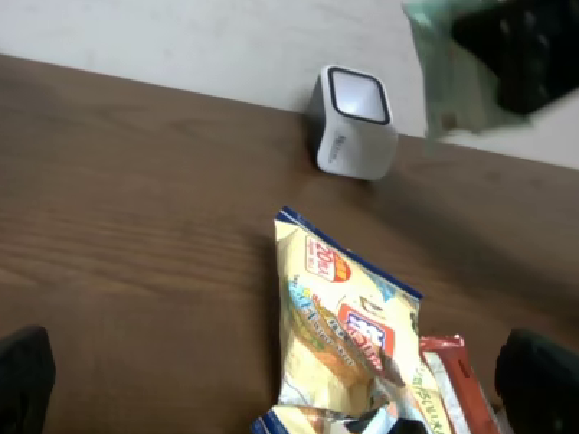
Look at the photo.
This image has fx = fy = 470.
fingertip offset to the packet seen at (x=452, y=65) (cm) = right by 13.5; up by 0.1; forward by 28.3
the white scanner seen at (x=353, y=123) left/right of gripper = right
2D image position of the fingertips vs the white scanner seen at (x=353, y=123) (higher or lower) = lower
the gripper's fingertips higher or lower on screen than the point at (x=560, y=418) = higher
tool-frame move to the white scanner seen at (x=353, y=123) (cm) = right by 8.5; down by 8.4; forward by 40.4
